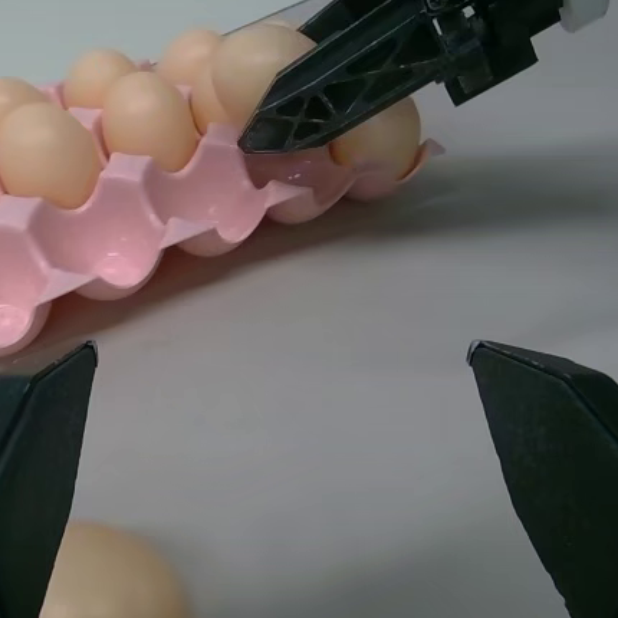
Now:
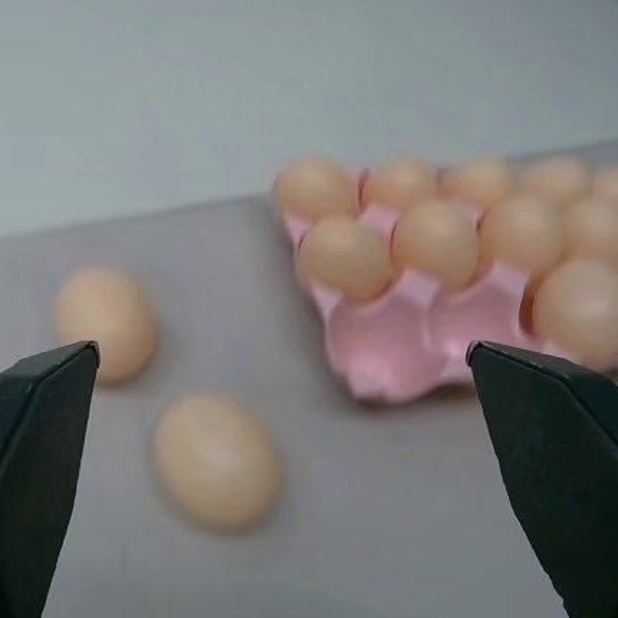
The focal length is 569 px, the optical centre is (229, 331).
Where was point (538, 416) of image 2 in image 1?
on the gripper
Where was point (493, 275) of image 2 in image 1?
[106, 170]
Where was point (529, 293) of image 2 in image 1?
[163, 178]
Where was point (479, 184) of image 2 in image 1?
[87, 82]
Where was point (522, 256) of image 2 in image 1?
[142, 141]
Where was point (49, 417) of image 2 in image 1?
on the gripper
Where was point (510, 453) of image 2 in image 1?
on the gripper
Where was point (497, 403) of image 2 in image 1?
on the gripper
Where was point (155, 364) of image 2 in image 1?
out of view
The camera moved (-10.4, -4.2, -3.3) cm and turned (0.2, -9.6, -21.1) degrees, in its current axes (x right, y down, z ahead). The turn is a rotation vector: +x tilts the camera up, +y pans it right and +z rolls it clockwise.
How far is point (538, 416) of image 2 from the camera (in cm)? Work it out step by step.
Same point in image 1: it moves with the camera, so can't triangulate
Depth by eye ≈ 8.3 cm
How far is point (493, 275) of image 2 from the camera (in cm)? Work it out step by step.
Same point in image 1: (106, 170)
Lens distortion: small
Corrected for the turn = (106, 170) rotated by (-0.2, 9.6, 21.1) degrees = (266, 158)
Disparity in x = 266 - 493 = -227 px
Pixels from centre = 266 - 229 = 37 px
Depth = (focal length · move right - pixels from centre · move ahead) / disparity = (569 · (-10.4) - 37 · (-3.3)) / (-227) = (-5917.6 - (-122.1)) / (-227) = -5795.5 / (-227) = 25.5 cm
